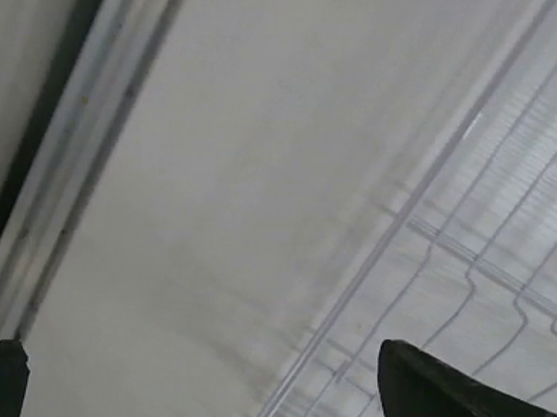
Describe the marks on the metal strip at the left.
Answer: Small dark and brownish spots
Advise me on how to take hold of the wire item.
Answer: Grip it by its thicker straight edge rather than the thin bent wires, which may flex or snag.
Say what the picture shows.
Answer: A tilted, slightly blurry view of a pale surface with a white wire rack on the right, a metal track on the left and dark gripper tips at the bottom.
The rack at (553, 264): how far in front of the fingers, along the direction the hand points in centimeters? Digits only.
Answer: 16.3
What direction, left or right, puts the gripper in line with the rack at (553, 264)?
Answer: right
